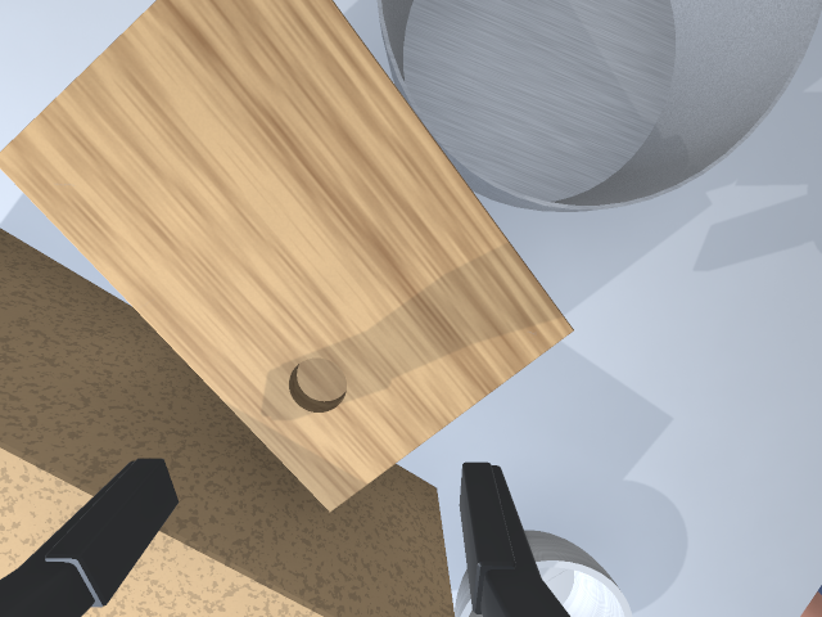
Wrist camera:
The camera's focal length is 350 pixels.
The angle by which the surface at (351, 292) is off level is 0°.
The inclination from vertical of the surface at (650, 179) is 7°.
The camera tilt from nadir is 10°.
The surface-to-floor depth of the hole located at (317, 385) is 0.9 cm.
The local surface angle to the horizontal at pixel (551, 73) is 0°.
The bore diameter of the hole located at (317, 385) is 1.9 cm.
